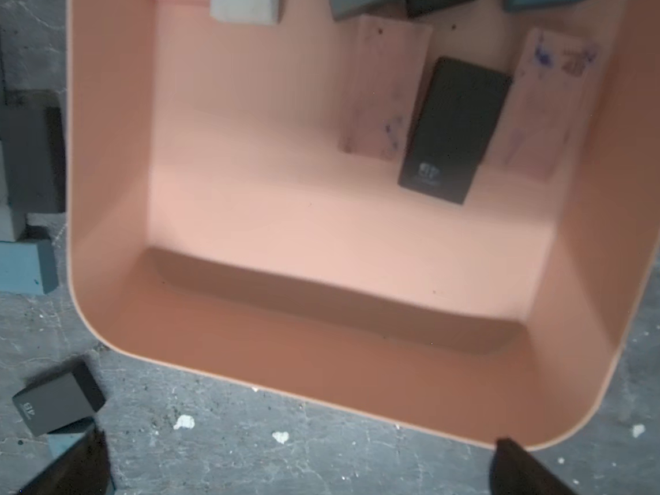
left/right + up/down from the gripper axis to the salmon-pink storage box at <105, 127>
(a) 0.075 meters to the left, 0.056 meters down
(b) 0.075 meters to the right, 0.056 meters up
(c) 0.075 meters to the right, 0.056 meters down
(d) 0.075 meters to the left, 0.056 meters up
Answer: (d)
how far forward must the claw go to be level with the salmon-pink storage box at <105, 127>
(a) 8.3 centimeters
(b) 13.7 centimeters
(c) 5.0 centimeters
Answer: (a)
